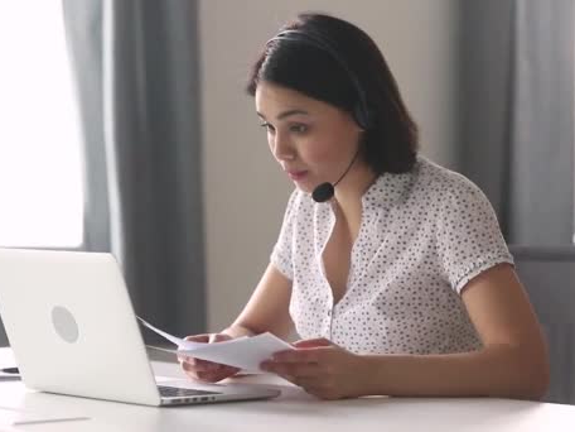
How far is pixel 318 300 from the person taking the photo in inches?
79.8

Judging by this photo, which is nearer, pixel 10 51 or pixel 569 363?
pixel 569 363

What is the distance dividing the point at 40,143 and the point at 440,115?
4.20 ft

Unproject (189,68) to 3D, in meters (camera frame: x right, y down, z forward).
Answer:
(-0.22, -0.34, 2.94)

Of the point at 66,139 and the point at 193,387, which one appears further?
the point at 66,139

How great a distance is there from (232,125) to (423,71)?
2.71ft

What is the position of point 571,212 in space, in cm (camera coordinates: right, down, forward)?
(83, -1, 372)

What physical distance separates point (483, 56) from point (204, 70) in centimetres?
104

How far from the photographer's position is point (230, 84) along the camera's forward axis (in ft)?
10.5

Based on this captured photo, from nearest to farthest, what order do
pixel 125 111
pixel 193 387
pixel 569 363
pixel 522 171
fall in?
pixel 193 387
pixel 569 363
pixel 125 111
pixel 522 171

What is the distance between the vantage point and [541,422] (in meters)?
1.41

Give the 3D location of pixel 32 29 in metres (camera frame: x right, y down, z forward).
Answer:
(-0.63, -0.46, 3.19)

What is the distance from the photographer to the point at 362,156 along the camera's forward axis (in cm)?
199

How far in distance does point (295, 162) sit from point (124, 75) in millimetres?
1014

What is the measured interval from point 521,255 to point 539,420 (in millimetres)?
689

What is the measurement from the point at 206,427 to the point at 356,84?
69 centimetres

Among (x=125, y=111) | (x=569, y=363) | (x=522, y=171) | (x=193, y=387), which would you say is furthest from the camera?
(x=522, y=171)

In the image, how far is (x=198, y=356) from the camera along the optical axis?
5.23 ft

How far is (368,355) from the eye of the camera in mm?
1623

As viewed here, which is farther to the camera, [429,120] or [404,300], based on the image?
[429,120]

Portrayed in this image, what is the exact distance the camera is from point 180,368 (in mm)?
1949

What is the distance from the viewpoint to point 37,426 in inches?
54.9

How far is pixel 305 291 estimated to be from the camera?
2.06 m
